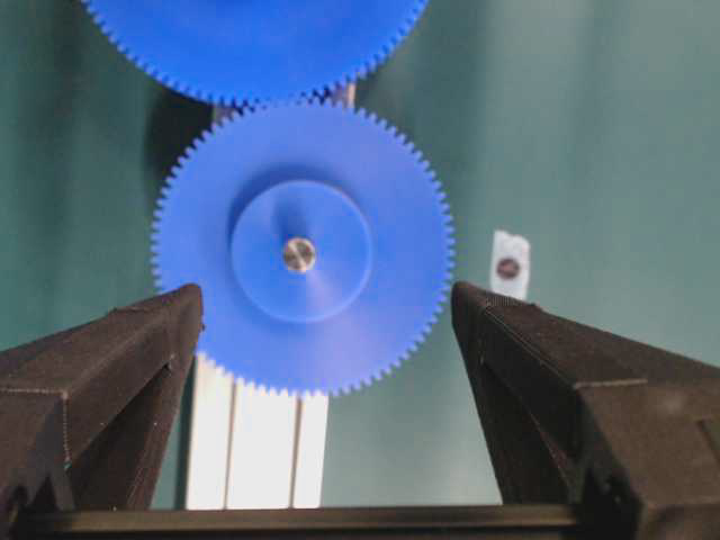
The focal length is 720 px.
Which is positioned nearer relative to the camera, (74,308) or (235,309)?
(235,309)

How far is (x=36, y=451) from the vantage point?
0.09 metres

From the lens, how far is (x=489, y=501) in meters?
0.35

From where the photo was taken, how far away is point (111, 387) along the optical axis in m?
0.11

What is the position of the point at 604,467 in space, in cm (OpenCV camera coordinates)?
(3.2, 2.5, 8.9)

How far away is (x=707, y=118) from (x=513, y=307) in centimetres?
25.5

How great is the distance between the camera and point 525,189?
13.35 inches

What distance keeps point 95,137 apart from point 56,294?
0.251 ft

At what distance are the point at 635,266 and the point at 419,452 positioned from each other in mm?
138

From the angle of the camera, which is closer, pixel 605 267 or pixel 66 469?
pixel 66 469

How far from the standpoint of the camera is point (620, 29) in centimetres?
33.3

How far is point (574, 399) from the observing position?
96 mm

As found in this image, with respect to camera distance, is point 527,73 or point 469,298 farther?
point 527,73

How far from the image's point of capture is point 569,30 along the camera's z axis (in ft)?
1.09

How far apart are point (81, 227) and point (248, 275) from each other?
10.9 centimetres

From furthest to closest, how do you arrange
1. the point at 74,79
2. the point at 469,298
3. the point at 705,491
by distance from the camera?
the point at 74,79
the point at 469,298
the point at 705,491

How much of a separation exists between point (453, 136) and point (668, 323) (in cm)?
13.8

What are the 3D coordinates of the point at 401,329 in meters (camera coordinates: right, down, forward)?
(0.022, 0.026, 0.287)

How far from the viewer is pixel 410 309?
0.29 m

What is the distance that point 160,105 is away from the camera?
1.095 ft

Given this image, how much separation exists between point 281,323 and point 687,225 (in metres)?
0.20

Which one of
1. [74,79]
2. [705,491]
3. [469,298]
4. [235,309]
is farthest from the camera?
[74,79]

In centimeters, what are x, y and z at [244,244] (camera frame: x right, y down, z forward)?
(-3.9, -0.8, 27.6)
